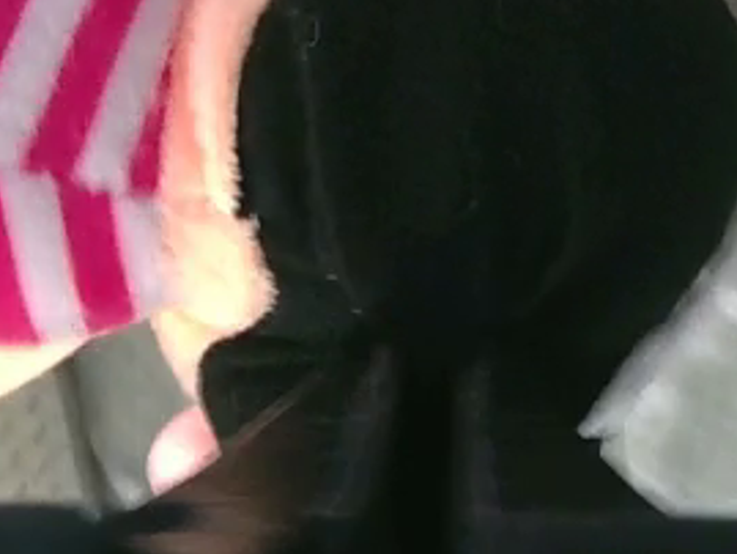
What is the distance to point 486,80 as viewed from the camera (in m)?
0.11

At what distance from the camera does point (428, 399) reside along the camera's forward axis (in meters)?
0.11

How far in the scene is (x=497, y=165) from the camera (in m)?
0.11

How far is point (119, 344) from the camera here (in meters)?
0.30

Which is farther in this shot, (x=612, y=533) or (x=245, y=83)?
(x=245, y=83)

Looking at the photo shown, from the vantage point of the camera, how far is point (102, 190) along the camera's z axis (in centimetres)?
12.5

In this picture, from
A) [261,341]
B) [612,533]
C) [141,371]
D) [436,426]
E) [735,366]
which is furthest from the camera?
[141,371]

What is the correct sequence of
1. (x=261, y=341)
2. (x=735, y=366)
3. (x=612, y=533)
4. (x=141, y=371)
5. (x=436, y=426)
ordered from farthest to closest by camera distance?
(x=141, y=371)
(x=735, y=366)
(x=261, y=341)
(x=436, y=426)
(x=612, y=533)

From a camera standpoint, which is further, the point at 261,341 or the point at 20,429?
the point at 20,429

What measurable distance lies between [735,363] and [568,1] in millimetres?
104

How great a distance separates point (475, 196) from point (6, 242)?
5.5 cm

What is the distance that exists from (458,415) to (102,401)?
0.24 metres

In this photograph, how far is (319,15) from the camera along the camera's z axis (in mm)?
113

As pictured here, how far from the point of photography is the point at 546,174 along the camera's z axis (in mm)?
111

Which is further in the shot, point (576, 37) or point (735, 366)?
point (735, 366)

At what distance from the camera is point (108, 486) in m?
0.35

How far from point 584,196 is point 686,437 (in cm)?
11.2

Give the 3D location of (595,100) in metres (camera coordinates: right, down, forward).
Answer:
(0.024, -0.019, 0.113)

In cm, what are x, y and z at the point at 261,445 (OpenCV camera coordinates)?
(-0.9, 1.4, 9.5)

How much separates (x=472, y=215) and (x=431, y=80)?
0.01 metres

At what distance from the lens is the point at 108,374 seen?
31.3 cm

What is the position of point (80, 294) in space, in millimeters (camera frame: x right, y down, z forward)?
(-35, 2, 136)
